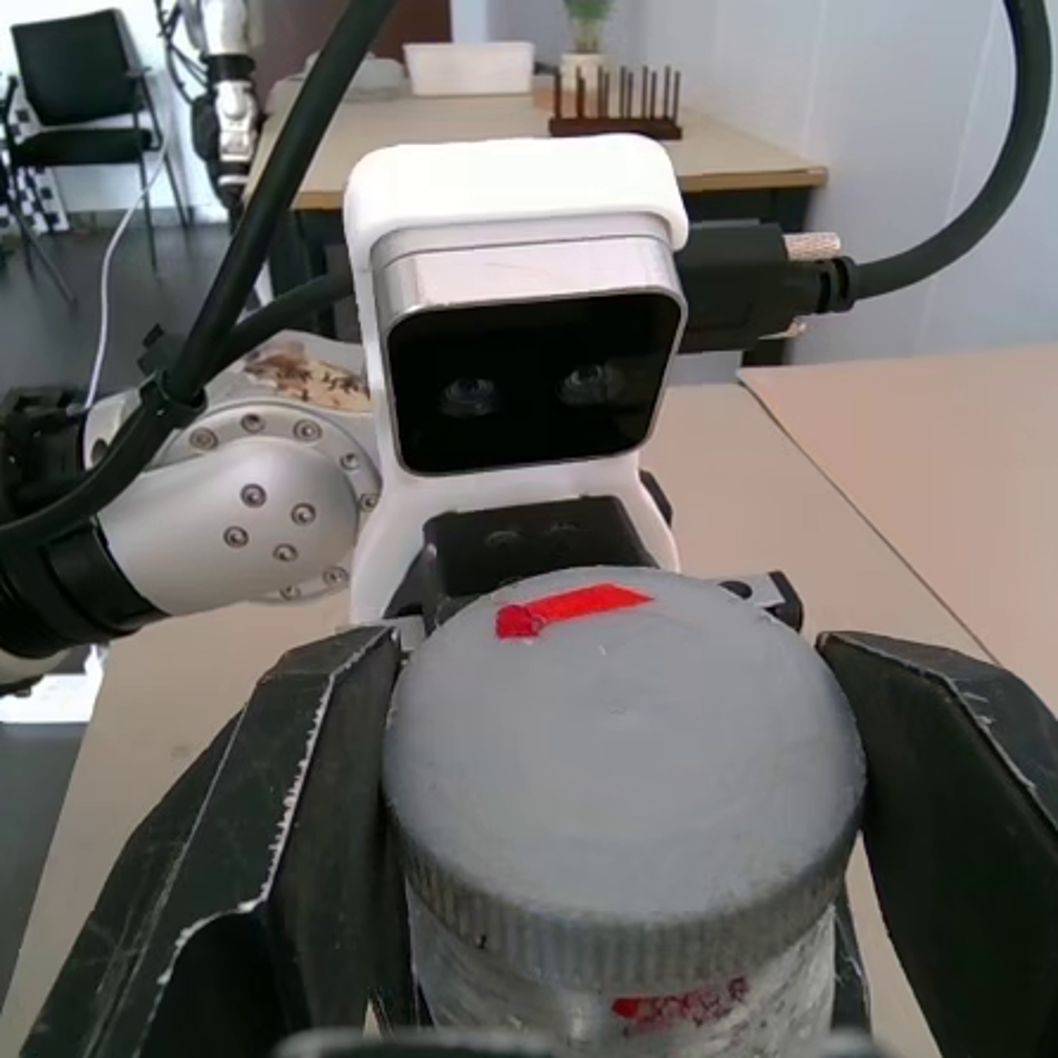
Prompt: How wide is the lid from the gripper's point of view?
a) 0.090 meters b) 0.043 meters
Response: b

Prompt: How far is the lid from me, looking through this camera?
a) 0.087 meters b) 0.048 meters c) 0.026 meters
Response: a

